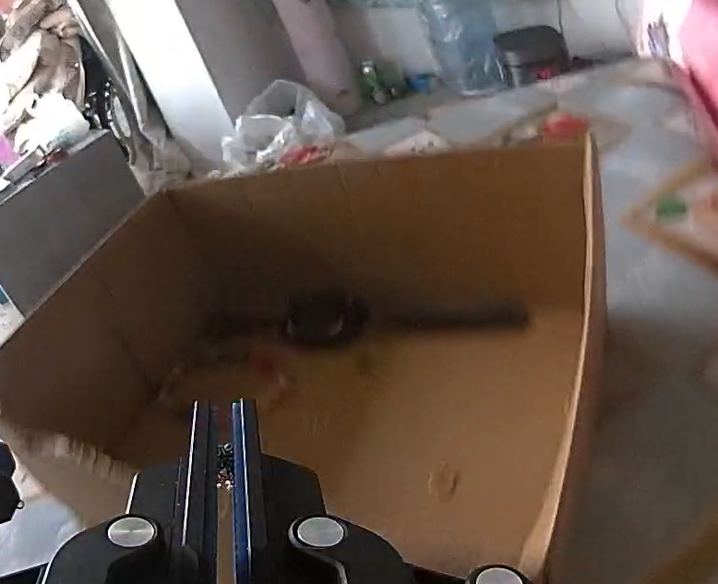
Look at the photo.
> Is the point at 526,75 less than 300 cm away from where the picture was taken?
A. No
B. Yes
B
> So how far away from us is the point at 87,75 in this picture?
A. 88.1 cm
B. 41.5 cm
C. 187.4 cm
C
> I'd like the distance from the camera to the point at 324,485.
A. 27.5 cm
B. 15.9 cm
A
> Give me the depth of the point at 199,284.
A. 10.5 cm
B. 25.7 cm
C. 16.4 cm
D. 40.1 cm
D
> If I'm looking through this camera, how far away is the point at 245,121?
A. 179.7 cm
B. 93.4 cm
A
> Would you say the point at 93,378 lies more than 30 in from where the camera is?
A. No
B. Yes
A
